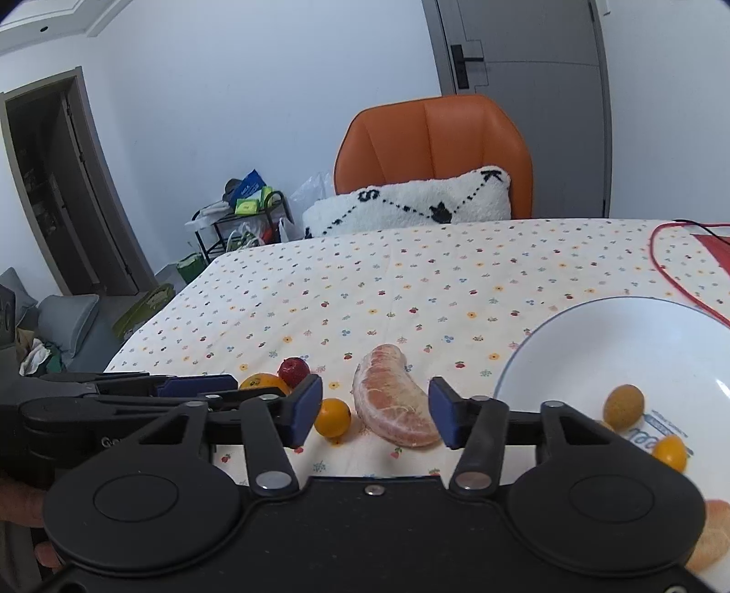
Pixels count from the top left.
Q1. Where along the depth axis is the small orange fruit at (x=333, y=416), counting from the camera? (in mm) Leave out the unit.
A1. 199

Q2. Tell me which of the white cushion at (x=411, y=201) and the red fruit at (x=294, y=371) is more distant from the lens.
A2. white cushion

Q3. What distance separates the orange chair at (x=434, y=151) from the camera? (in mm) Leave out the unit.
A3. 807

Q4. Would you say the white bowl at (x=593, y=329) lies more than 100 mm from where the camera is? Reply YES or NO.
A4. YES

